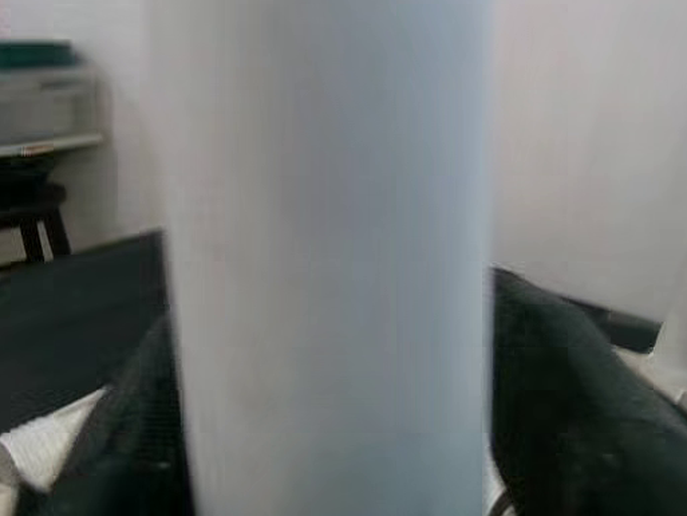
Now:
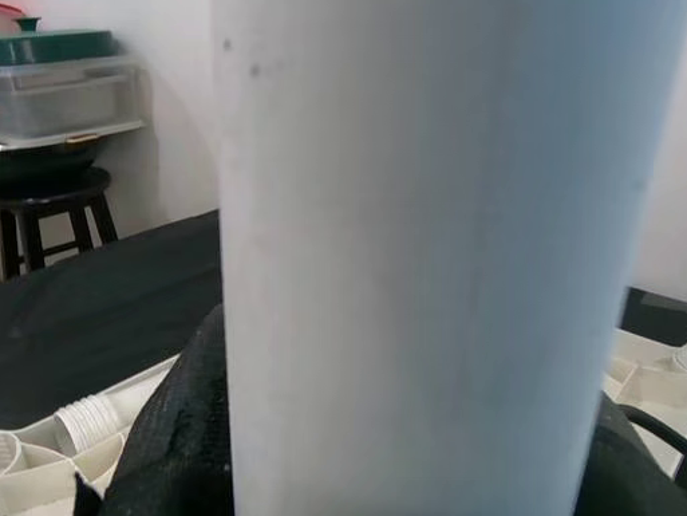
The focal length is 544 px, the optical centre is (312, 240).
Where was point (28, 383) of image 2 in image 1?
out of view
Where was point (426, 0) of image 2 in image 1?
out of view
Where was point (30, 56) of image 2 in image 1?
out of view
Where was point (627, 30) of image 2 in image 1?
out of view
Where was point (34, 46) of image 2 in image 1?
out of view
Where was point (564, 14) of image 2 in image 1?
out of view
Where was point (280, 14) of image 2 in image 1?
out of view
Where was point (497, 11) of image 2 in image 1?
out of view
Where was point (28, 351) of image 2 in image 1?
out of view
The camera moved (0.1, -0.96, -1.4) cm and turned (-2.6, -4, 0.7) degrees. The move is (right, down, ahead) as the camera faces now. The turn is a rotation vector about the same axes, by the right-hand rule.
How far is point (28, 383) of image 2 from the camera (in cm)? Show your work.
In image 1: out of view, so can't triangulate
Depth by eye ≈ 47.4 cm
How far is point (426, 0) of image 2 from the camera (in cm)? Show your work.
In image 1: out of view, so can't triangulate
Depth by eye ≈ 4.4 cm
